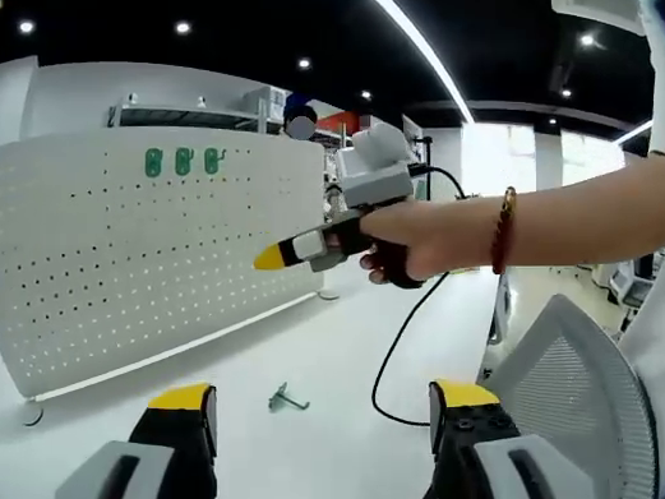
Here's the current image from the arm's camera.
From where the picture was taken, the tabletop at [324, 458] is about 21.9 centimeters away.
The tabletop at [324, 458] and the mounting plate at [146, 260] sit about 35.8 centimeters from each other.
Along the camera's viewing axis, the mounting plate at [146, 260] is 33.3 centimeters out.
The range from the camera to pixel [506, 160] is 456.6 centimeters.
The range from the camera to pixel [250, 379] is 34.6 centimeters.
The straight-line distance between pixel [141, 192] and pixel [120, 163] is 5.5 centimeters.
